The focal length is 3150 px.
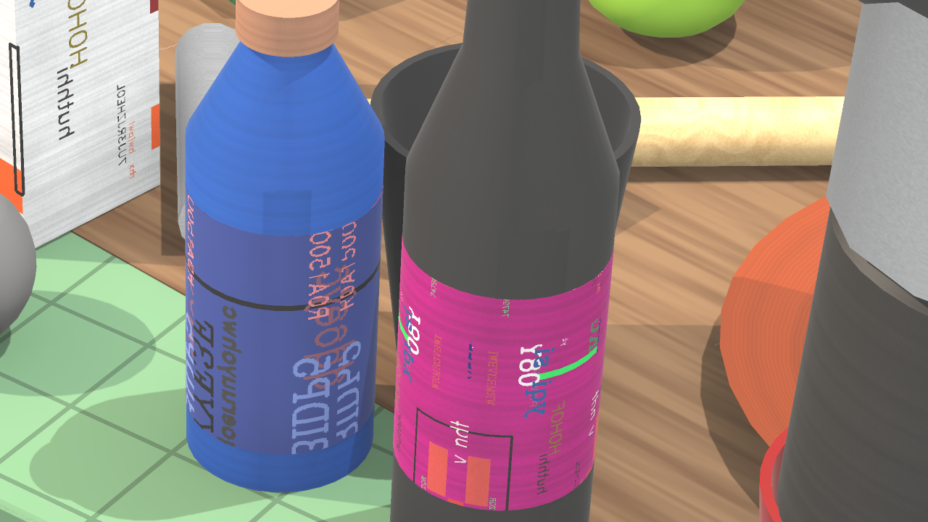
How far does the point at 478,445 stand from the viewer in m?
0.90

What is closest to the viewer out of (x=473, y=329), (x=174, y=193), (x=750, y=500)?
(x=473, y=329)

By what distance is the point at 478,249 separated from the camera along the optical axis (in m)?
0.86

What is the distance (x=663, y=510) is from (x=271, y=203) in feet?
0.53

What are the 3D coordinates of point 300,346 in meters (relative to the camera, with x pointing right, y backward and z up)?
(-0.049, -0.945, -0.026)

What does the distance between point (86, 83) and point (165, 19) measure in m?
0.15

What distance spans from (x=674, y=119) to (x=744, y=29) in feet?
0.37

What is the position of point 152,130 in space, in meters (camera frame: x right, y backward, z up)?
(-0.108, -1.095, 0.045)

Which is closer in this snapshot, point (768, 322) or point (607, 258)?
point (607, 258)

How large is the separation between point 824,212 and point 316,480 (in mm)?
219

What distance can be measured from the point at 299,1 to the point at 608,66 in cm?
30.7

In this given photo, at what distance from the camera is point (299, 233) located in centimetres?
92.1

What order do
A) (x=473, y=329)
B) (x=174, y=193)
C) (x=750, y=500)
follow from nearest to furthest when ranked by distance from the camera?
(x=473, y=329) → (x=750, y=500) → (x=174, y=193)

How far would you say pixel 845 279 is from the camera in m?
0.48

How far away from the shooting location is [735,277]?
105.0 centimetres

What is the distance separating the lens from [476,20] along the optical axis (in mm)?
842

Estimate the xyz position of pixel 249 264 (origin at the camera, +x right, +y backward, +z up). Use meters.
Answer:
(-0.063, -0.929, -0.001)

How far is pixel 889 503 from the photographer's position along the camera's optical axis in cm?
48.9

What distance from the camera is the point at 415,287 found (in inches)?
34.78

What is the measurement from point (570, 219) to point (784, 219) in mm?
236

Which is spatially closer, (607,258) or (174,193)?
(607,258)

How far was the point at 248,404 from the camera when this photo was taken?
3.144 ft
